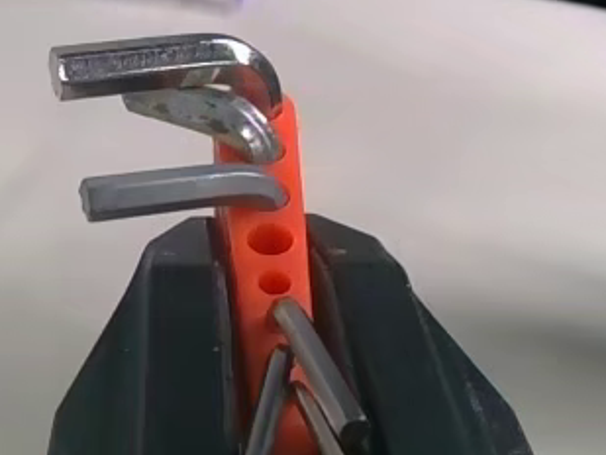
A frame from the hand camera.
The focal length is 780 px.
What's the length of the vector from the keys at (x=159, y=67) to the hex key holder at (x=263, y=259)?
Best guess: 23mm.

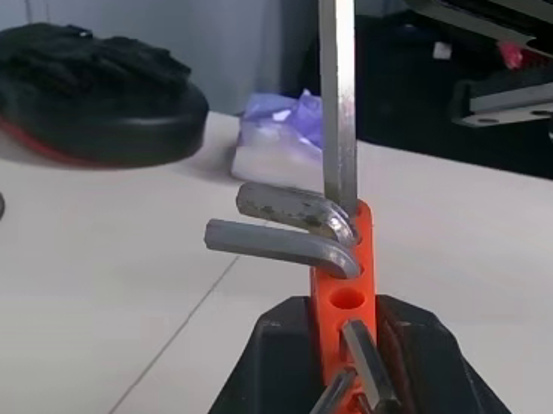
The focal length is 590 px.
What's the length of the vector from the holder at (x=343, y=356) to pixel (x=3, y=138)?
Best guess: 565mm.

